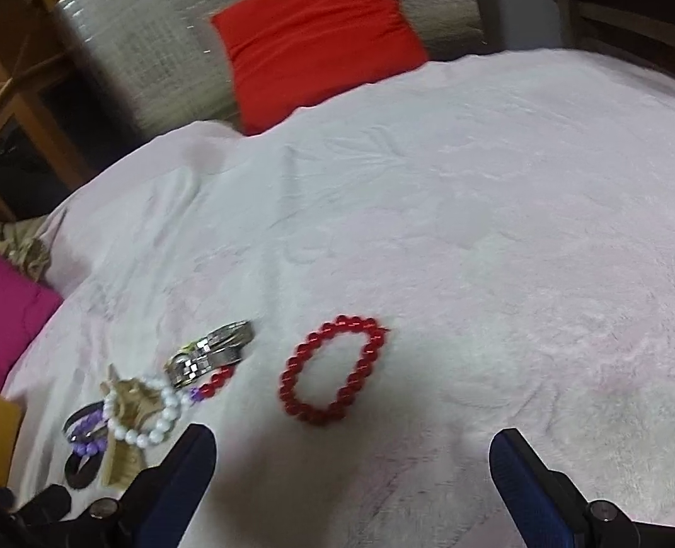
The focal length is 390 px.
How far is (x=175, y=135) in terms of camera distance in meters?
0.657

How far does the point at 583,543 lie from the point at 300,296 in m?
0.226

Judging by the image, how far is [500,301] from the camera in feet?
0.657

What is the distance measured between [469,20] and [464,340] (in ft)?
3.081

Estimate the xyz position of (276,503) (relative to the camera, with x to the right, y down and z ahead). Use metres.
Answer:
(-0.031, 0.113, 0.165)

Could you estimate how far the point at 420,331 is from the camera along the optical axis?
20.6cm

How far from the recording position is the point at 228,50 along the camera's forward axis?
0.792m

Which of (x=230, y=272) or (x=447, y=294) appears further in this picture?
(x=230, y=272)

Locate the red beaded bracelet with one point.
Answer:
(333, 370)

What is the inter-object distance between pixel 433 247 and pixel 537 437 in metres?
0.140

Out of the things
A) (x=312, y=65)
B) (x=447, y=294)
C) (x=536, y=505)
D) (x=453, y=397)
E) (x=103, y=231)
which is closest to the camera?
(x=536, y=505)

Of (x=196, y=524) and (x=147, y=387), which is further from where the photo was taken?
(x=147, y=387)

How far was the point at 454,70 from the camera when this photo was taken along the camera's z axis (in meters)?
0.516

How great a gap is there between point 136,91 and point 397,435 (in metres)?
1.141

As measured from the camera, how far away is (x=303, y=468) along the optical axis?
0.572 feet

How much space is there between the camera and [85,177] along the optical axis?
0.866 metres

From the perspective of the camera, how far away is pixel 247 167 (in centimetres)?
52.2

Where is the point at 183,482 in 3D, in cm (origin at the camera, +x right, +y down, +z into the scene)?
(-4.1, 5.3, 8.4)
